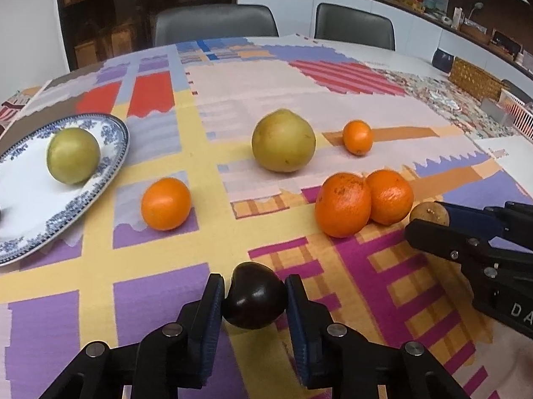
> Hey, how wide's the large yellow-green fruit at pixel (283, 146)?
49 millimeters.
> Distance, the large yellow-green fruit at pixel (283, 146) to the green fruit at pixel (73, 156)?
162 millimeters.
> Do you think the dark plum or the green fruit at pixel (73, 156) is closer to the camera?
The dark plum.
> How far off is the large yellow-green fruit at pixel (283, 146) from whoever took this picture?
178 millimeters.
